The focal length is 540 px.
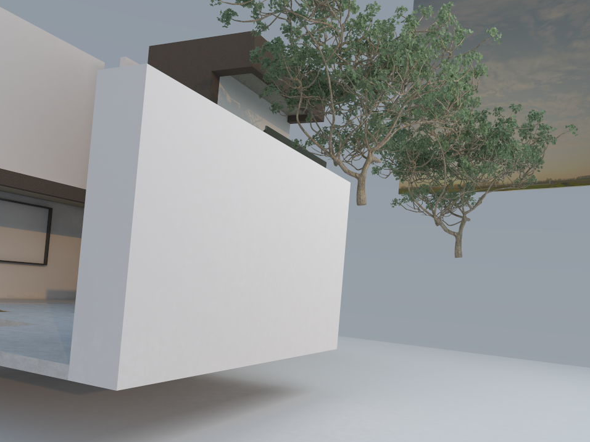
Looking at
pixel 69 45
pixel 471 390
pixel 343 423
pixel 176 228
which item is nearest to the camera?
pixel 176 228

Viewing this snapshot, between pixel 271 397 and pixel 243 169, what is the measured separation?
10.7 ft

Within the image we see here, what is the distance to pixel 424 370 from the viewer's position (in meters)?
10.6

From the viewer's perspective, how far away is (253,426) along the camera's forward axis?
5443 mm

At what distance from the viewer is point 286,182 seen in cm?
604

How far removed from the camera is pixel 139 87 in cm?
406

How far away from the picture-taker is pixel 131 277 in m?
3.92

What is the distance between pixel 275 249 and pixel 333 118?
3955mm

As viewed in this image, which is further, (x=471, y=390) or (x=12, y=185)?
(x=12, y=185)

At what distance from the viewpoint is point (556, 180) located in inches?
731

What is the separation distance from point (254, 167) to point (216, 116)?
75 cm

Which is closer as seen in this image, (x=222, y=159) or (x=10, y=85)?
(x=222, y=159)

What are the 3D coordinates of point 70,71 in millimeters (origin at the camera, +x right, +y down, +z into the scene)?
(-5119, -3379, 12810)

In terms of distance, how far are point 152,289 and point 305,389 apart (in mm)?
4176

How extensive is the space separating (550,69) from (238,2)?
15197 mm

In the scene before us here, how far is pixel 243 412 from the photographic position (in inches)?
236

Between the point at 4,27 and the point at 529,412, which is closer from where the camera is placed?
the point at 529,412

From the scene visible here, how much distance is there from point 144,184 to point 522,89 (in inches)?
744

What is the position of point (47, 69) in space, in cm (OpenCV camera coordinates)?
(-539, -329, 1228)

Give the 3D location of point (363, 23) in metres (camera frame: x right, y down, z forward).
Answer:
(1.09, -3.13, 8.97)

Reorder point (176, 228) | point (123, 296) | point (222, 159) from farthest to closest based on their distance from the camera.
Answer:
point (222, 159) > point (176, 228) > point (123, 296)

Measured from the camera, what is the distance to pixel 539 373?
11.6 meters

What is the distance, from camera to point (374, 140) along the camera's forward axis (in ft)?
32.7
